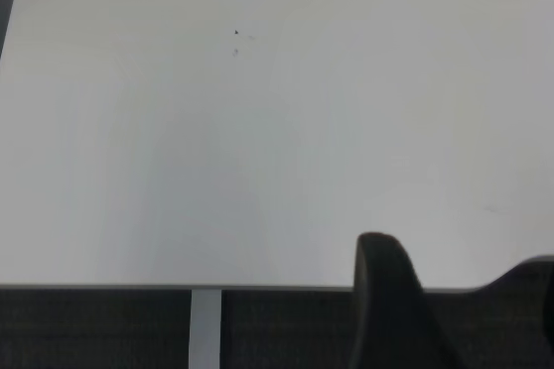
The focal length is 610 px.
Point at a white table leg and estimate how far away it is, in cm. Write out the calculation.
Pixel: (204, 349)
Opposite edges: (190, 328), (220, 329)
Size in pixels = √((220 - 190)² + (329 - 328)²) = 30 px
Real size ≈ 5.9 cm
Distance = focal length · real size / size in pixels = 610 · 5.9 / 30 = 120.0 cm
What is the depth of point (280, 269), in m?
0.466
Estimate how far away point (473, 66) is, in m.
0.539
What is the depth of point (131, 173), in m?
0.507
